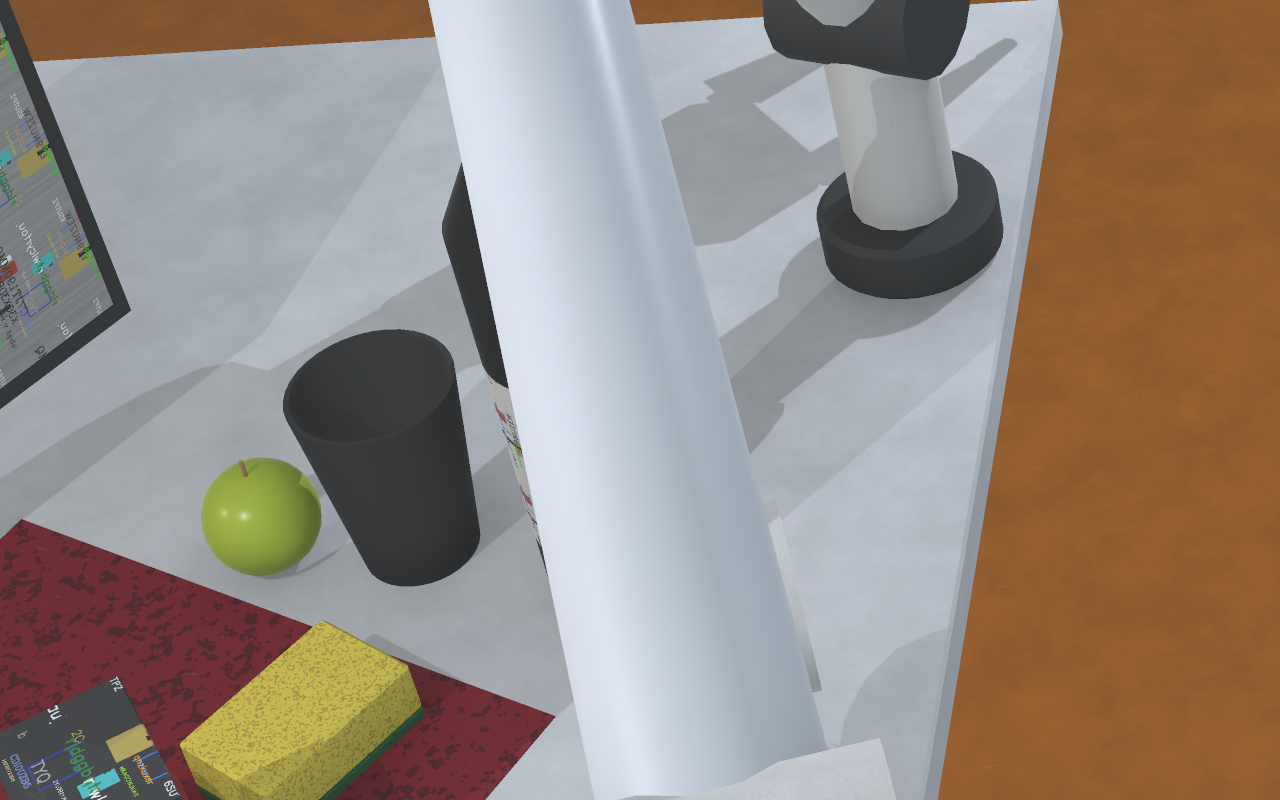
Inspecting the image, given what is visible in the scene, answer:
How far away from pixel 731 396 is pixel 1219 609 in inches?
66.30

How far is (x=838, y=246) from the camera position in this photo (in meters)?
1.76

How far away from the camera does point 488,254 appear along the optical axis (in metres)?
1.00

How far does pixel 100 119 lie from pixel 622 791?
4.244 ft

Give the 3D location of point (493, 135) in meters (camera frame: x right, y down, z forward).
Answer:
(-0.047, -0.085, 1.011)

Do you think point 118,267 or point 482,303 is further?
point 118,267

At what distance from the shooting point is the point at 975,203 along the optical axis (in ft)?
5.76

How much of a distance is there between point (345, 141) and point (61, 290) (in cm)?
35.1

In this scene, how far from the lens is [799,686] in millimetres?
884

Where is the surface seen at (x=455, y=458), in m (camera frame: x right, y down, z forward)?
(-0.095, 0.030, 1.625)

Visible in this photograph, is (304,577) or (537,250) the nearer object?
(537,250)

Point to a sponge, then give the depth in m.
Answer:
(305, 722), 1.548 m

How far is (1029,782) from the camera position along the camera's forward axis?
2.48 meters

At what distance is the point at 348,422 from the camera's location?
5.474 ft

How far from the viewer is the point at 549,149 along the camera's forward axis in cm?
99.5

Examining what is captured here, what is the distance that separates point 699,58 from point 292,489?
469 millimetres

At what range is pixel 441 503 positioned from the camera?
5.346ft

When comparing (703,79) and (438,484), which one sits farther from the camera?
(703,79)
